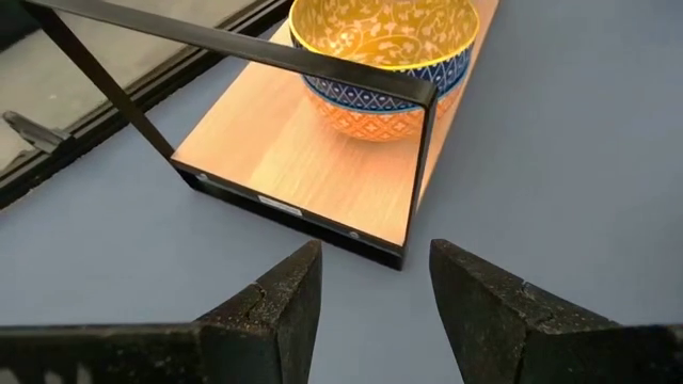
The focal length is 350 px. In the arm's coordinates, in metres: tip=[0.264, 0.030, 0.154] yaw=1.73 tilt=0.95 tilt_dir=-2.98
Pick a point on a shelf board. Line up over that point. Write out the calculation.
Shelf board: pixel (310, 160)
Where the gripper would land: (361, 350)
Error right in the picture ≈ -0.037 m
Error up in the picture ≈ 0.127 m
Picture right, in the arm's axes = (cos(yaw), sin(yaw)) = (cos(1.73), sin(1.73)) = (-0.159, 0.987)
Picture up, in the arm's axes = (-sin(yaw), cos(yaw)) = (-0.987, -0.159)
Move = error right · picture right + error up · picture up = -0.037 · (-0.159, 0.987) + 0.127 · (-0.987, -0.159) = (-0.119, -0.057) m
New position = tip + move = (0.264, 0.030) + (-0.119, -0.057) = (0.145, -0.027) m
Length of the move = √((-0.119)² + (-0.057)²) = 0.132 m
Lined up before moving (within 0.02 m)? 0.132 ≥ 0.02, so no
